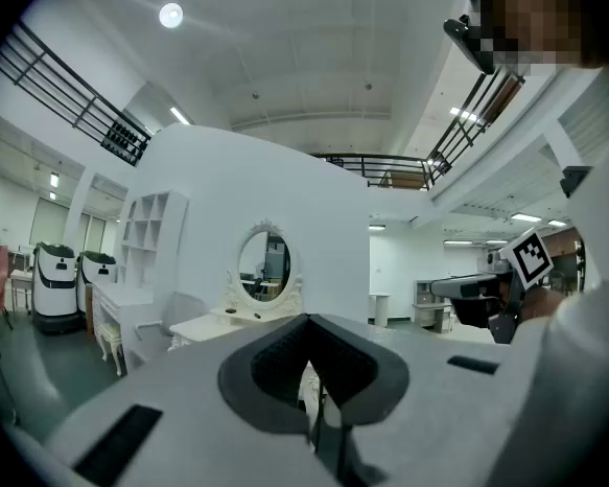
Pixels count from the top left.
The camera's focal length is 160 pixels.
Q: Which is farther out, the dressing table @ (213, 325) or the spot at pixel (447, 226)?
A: The spot at pixel (447, 226)
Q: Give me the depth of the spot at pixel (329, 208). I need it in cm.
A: Around 126.2 cm
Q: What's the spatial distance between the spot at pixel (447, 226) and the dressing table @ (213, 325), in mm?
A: Around 5642 mm
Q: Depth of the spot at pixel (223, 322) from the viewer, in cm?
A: Around 104.1 cm
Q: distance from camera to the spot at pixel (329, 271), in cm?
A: Around 117.2 cm
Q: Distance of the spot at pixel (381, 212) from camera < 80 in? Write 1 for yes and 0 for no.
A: 0
